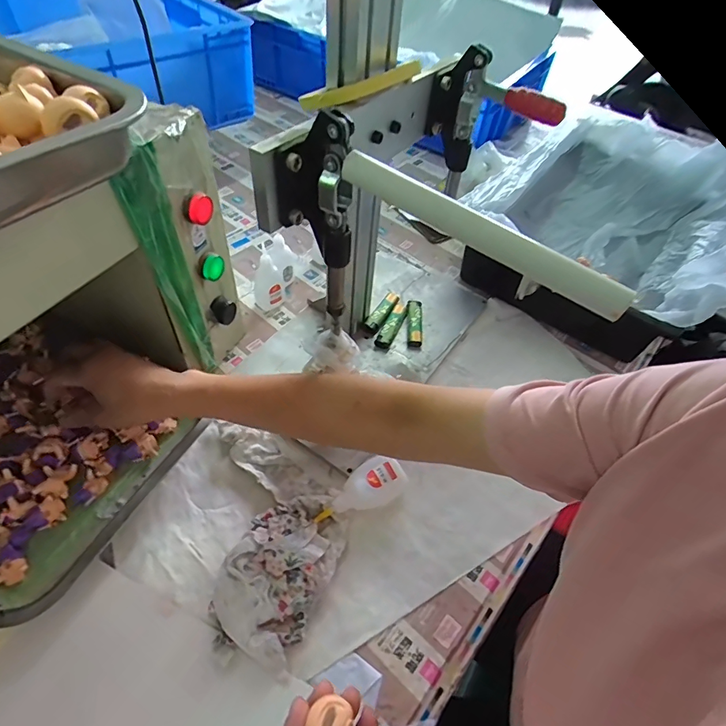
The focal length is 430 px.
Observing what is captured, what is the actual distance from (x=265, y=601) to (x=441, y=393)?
0.230 metres

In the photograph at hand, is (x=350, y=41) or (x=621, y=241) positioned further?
(x=621, y=241)

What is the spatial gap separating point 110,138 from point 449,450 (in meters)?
0.317

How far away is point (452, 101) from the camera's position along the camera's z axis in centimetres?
43.3

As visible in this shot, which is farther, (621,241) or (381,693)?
(621,241)

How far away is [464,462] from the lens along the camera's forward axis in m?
0.347

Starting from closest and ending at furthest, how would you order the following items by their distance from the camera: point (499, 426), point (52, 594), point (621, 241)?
point (499, 426)
point (52, 594)
point (621, 241)

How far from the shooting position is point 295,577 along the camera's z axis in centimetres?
38.0

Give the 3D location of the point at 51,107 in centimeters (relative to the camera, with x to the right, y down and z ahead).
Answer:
(-18.2, -14.9, 25.3)

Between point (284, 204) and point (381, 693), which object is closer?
point (284, 204)

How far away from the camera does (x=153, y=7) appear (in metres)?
0.766

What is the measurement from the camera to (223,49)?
0.653 m

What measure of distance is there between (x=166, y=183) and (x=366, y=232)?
20.5cm

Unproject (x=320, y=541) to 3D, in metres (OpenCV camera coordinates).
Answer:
(-0.041, 0.172, 0.417)

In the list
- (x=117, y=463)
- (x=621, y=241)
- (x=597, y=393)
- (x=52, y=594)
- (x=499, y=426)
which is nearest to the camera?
(x=597, y=393)

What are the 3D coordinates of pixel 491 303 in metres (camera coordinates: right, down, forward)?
(0.190, -0.088, 0.640)

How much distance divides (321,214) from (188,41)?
0.513 m

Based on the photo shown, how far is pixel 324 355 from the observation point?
425mm

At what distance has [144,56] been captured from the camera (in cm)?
55.6

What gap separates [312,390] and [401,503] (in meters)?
0.161

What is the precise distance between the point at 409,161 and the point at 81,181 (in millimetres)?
765

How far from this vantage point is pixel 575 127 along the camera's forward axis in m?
0.822

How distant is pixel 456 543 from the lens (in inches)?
17.09
